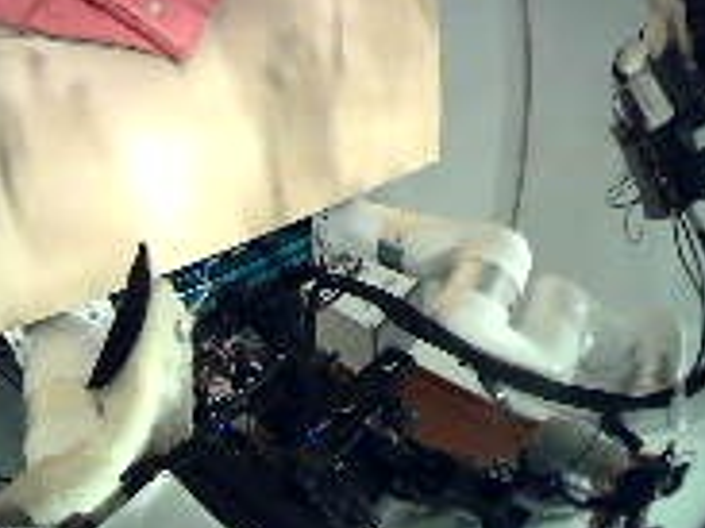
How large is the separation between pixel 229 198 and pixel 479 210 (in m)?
1.097

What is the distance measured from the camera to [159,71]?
0.188 meters

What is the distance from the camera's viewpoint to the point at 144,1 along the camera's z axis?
0.400 ft

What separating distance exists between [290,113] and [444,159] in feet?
3.146

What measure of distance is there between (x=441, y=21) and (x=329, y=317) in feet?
4.340

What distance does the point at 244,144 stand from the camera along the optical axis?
29.2 cm

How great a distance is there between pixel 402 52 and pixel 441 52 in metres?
0.637

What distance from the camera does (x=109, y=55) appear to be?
0.484 feet

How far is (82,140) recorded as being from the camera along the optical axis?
164 mm

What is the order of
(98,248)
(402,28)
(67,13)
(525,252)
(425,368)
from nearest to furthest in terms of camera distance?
(67,13) → (98,248) → (525,252) → (402,28) → (425,368)

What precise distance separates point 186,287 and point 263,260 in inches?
4.96

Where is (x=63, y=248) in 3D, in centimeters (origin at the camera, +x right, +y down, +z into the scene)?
(-25.6, 0.5, 18.7)

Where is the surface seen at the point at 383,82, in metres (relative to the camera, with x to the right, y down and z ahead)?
(0.064, -0.306, 0.441)

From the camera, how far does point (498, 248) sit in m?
0.347

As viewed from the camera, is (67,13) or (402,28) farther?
(402,28)

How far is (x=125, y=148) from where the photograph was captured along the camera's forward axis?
0.646 ft

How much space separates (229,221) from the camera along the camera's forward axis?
1.043 ft

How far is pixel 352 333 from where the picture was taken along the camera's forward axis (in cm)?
130.3

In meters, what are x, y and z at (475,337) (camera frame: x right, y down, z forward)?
(0.128, 0.080, 0.304)

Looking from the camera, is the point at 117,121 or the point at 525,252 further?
the point at 525,252

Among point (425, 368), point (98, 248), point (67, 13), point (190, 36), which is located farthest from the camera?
point (425, 368)

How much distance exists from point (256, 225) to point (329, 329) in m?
1.127

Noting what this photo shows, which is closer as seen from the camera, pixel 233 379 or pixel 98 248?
pixel 98 248
